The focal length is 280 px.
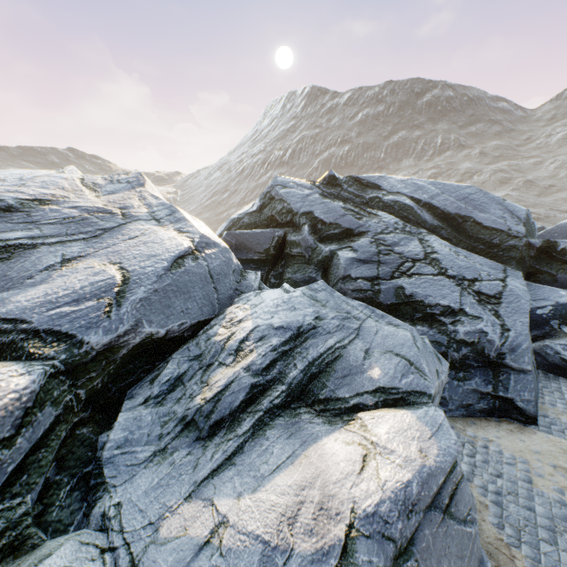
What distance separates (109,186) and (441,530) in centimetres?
1336

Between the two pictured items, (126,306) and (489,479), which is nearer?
(126,306)

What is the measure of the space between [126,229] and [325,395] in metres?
7.29

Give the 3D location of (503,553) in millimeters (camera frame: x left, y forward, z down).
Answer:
(-3667, 4723, 4494)

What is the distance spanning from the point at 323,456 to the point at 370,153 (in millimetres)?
82280

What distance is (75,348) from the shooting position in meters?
4.77

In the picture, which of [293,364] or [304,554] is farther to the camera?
[293,364]

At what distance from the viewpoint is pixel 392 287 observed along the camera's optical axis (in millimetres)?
9031

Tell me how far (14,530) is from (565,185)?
64.6m

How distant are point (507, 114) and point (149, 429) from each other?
102 m

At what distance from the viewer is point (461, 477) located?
4023 mm

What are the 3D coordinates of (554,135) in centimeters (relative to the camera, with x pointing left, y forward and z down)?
(-5886, 6166, -3208)

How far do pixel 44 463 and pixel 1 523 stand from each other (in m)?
0.76

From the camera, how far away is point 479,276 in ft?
30.5

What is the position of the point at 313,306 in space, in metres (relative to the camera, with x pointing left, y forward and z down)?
(-0.76, 7.29, 0.60)

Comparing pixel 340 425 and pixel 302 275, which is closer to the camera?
pixel 340 425

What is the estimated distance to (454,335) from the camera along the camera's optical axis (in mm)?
8008

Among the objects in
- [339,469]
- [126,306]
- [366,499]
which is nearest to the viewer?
[366,499]

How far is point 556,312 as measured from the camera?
10.2 m

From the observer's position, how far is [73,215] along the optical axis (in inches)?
332

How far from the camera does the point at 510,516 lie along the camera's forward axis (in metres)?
5.29

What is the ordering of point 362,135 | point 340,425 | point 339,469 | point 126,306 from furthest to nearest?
1. point 362,135
2. point 126,306
3. point 340,425
4. point 339,469

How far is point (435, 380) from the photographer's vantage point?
17.8ft
